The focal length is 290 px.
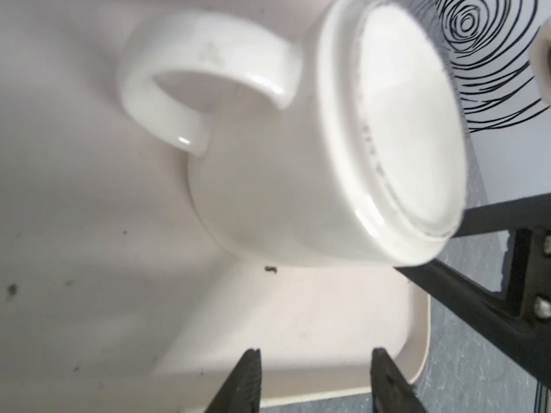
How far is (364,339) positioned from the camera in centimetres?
17.7

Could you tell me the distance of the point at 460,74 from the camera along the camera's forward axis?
15.63 inches

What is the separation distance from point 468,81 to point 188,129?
1.508 ft

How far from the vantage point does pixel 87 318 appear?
10.1cm

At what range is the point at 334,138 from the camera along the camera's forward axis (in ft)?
0.21

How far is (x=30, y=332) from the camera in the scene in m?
0.09

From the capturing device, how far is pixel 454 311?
11.1 cm

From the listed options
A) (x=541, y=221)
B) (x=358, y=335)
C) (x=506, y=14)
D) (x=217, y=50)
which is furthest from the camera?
(x=506, y=14)

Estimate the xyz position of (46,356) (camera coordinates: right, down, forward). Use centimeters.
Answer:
(-6.4, 4.0, 9.5)

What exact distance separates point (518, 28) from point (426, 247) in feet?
1.44

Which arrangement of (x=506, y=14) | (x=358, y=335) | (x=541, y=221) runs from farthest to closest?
(x=506, y=14), (x=358, y=335), (x=541, y=221)

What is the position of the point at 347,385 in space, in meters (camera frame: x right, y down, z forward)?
(0.038, 0.086, 0.150)

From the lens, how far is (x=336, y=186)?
0.07 meters

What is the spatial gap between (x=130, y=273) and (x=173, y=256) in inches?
0.59

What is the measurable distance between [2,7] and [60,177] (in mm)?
49

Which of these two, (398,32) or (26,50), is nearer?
(398,32)

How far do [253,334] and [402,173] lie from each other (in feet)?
0.32

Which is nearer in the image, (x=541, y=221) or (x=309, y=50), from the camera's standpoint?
(x=309, y=50)

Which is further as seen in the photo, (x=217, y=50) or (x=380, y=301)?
(x=380, y=301)

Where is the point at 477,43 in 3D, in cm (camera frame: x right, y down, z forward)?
(28.8, -21.8, 36.9)

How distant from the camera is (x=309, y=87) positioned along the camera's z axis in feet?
0.22

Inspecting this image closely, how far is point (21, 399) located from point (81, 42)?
0.333 feet

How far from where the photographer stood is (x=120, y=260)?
108mm
